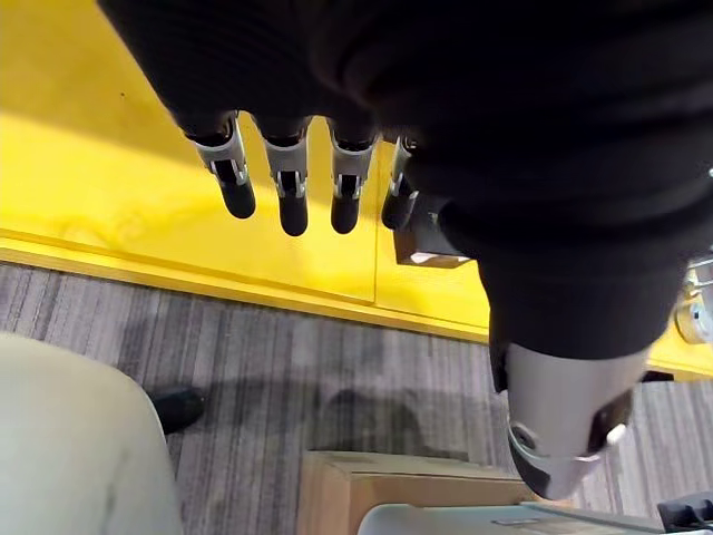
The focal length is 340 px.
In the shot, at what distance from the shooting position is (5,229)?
306 mm

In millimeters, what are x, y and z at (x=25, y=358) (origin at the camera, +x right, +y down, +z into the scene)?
(-178, 42, 176)

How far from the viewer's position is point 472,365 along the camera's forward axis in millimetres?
715

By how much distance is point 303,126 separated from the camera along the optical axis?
11.9 cm

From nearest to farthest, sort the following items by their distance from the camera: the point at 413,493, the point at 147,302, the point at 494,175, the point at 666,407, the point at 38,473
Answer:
the point at 494,175, the point at 38,473, the point at 413,493, the point at 147,302, the point at 666,407

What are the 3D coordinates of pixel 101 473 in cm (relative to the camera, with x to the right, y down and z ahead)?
(-12.9, 9.5, 16.5)

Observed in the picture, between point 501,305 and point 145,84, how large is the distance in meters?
0.47

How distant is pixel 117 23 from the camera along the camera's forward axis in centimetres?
6.4

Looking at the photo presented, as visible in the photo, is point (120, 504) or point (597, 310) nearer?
point (597, 310)

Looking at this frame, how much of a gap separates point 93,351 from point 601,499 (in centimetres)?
103.2

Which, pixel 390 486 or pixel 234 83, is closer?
pixel 234 83

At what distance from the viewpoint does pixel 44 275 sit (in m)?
0.48

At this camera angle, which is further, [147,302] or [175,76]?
[147,302]

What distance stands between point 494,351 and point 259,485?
1.735 ft

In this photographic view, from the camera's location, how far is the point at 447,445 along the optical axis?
2.086 feet

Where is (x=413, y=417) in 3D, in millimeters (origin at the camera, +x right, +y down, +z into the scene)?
(91, 258, 628)

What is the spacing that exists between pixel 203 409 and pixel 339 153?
50.0 centimetres

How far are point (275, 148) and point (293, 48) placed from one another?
83mm

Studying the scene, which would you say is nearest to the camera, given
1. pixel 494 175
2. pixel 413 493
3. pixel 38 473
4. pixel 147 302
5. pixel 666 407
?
pixel 494 175

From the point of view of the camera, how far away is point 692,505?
0.895ft

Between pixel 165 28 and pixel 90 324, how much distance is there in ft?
1.87

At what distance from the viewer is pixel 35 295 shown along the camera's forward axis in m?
0.47

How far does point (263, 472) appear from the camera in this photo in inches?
20.22
